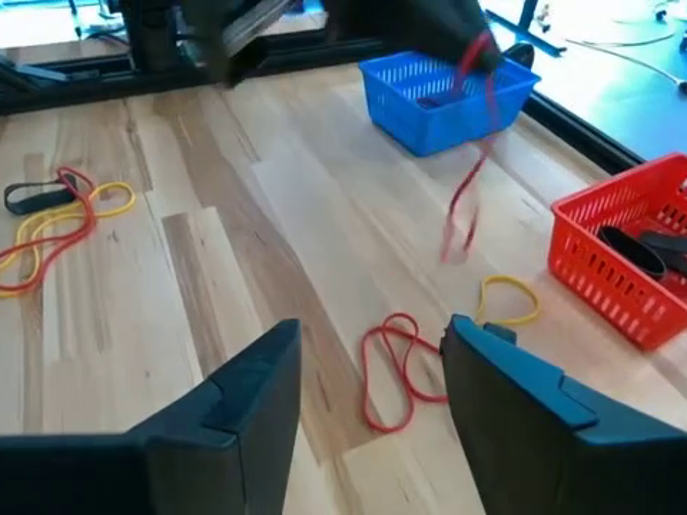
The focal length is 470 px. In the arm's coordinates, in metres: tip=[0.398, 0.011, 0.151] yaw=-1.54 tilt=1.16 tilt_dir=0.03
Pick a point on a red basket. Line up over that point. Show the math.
Red basket: pixel (671, 245)
Spot straight below the gripper: below the picture
Offset right in the picture ≈ 0.244 m
Offset up in the picture ≈ 0.190 m
Picture right, in the arm's axes = (cos(yaw), sin(yaw)) = (cos(-1.54), sin(-1.54)) = (0.031, -1.000)
Picture up, in the arm's axes = (-sin(yaw), cos(yaw)) = (1.000, 0.031)
Move = offset right × picture right + offset up × picture up = 0.244 × (0.031, -1.000) + 0.190 × (1.000, 0.031) = (0.198, -0.238) m
Goal = tip + move = (0.398, 0.011) + (0.198, -0.238) = (0.596, -0.227) m
Distance to move = √(0.198² + (-0.238)²) = 0.310 m
Lined up before moving (within 0.02 m)? 0.310 ≥ 0.02, so no
